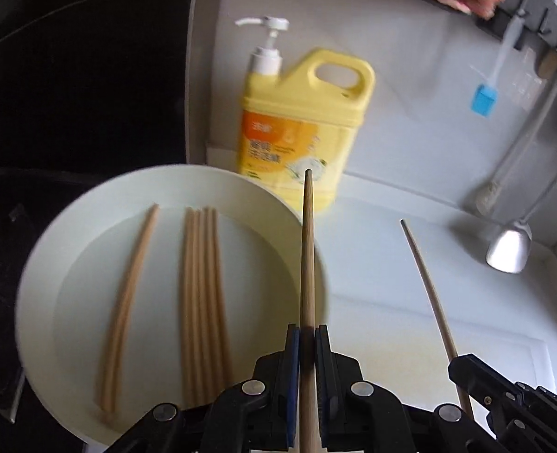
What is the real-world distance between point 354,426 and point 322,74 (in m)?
0.340

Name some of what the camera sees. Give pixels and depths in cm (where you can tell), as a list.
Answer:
- white bowl (42, 284)
- wooden chopstick (308, 248): 15.8 cm
- blue brush (485, 97): 24.5 cm
- ladle (510, 244): 35.1 cm
- yellow soap bottle (307, 113): 28.8 cm

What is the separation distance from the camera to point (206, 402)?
18.8cm

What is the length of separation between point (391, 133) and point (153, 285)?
0.363 meters

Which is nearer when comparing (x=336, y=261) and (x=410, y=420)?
(x=410, y=420)

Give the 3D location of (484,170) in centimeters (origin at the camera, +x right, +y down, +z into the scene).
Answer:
(33.2, -10.3, 37.1)

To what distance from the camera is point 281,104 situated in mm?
283

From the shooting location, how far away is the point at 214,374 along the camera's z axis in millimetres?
207

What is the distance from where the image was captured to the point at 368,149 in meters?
0.399

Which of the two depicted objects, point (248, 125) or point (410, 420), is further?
point (248, 125)

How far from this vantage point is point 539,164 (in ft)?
1.064

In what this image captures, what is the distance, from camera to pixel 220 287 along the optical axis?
26.6cm

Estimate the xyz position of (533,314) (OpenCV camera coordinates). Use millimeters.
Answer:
(438, 137, 326)

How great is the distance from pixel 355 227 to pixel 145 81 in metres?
0.344

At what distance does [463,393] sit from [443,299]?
22.1 cm

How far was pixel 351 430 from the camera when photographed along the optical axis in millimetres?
59

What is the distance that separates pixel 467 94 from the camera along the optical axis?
0.990 feet
